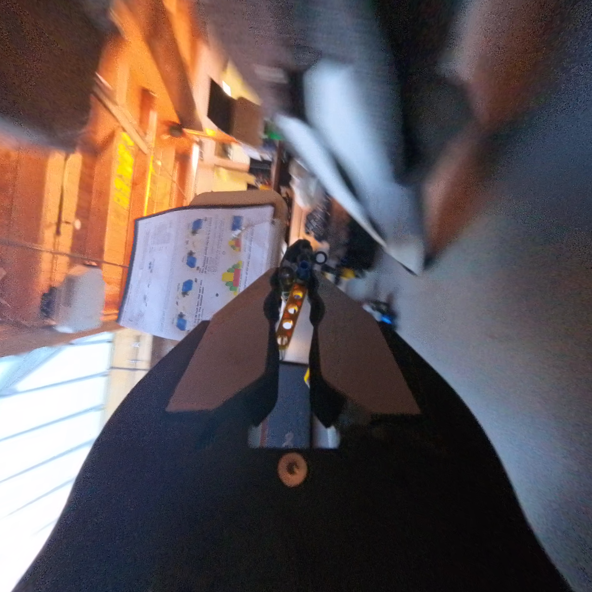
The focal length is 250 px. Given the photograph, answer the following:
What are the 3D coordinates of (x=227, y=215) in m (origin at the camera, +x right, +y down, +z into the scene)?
(-0.141, -0.166, 0.511)

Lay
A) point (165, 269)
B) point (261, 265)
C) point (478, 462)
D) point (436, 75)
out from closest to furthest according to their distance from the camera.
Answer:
point (478, 462) → point (436, 75) → point (261, 265) → point (165, 269)

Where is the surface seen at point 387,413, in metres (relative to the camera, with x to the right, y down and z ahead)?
(0.023, 0.030, 0.064)

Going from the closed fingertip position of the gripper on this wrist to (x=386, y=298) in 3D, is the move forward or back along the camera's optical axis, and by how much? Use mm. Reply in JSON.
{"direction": "forward", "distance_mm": 26}

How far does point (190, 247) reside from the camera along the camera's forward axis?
0.530 m

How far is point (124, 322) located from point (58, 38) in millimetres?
692

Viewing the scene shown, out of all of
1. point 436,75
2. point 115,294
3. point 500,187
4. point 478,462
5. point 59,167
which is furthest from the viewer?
point 115,294

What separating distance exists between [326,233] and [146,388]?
0.969 ft

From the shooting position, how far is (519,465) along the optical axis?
0.084 meters

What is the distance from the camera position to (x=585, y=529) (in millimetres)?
67

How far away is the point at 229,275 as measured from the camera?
0.494 metres

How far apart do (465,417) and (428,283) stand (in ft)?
0.291

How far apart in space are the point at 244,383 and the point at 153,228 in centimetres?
66.7

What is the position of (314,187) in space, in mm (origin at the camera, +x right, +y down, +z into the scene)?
(37, -212, 484)

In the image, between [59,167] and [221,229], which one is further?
[59,167]

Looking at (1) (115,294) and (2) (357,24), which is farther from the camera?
(1) (115,294)

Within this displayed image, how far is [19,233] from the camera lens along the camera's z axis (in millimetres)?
2778

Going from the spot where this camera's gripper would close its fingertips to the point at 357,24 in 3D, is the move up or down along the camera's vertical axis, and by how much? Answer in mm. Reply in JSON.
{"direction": "up", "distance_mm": 51}

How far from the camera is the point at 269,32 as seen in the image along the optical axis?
0.085m

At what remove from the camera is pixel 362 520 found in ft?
0.142

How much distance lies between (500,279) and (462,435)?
68mm

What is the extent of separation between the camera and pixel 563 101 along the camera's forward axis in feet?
0.266

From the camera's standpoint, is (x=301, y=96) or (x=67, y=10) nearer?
(x=67, y=10)

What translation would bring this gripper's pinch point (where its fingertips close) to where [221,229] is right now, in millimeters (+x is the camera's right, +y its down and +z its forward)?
(-154, -121, 359)

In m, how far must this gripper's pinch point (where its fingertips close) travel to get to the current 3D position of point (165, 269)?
0.502

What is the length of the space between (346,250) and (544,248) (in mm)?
126

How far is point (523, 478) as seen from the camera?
8.2cm
